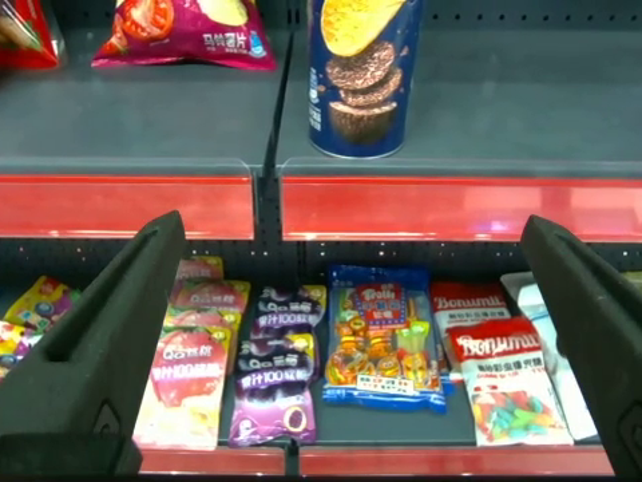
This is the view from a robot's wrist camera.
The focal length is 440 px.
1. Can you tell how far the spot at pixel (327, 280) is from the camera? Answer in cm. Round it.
72 cm
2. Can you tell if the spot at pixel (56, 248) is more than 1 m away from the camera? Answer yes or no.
no
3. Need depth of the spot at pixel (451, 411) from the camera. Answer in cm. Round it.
57 cm
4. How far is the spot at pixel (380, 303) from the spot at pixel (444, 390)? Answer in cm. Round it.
15 cm
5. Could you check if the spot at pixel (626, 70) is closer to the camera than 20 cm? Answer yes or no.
no
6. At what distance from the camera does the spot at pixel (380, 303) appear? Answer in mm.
662 mm
